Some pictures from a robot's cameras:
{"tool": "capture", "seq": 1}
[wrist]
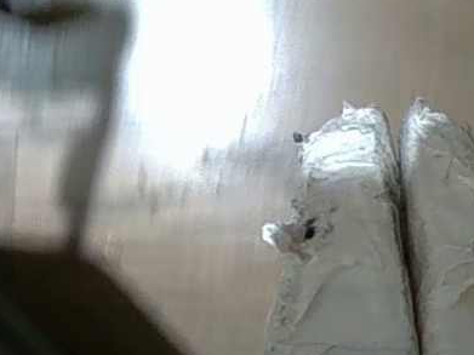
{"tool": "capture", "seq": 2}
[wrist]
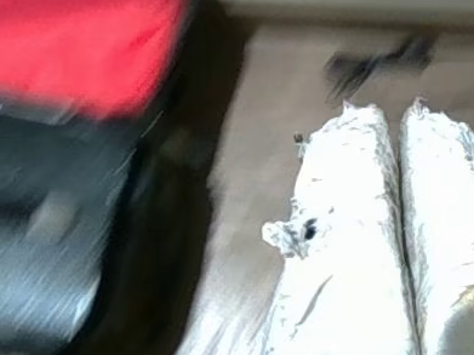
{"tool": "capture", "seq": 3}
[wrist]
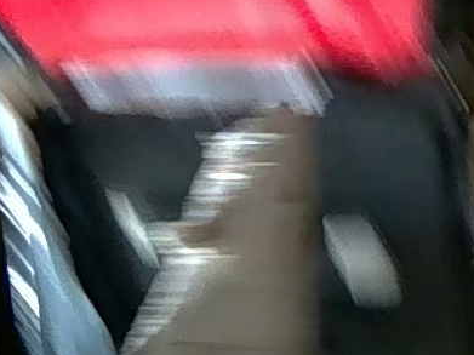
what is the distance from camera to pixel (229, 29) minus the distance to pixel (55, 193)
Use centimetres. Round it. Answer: about -14 centimeters
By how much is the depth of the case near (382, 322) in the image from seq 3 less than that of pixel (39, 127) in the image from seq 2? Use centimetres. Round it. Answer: 28 centimeters
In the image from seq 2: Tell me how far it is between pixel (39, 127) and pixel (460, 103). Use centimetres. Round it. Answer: about 43 centimeters
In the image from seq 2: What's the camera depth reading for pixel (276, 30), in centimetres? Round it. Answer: about 85 centimeters
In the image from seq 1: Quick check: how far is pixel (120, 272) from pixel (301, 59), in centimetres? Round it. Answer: about 22 centimeters
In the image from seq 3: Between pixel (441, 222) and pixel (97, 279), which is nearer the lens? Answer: pixel (441, 222)
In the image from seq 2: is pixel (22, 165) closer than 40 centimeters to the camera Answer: no
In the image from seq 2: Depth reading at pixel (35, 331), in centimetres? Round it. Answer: about 65 centimeters
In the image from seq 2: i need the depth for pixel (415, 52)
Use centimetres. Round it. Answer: about 83 centimeters
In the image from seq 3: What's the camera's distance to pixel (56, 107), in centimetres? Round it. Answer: about 52 centimeters
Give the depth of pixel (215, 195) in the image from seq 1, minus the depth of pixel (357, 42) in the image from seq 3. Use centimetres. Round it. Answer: 26 centimeters
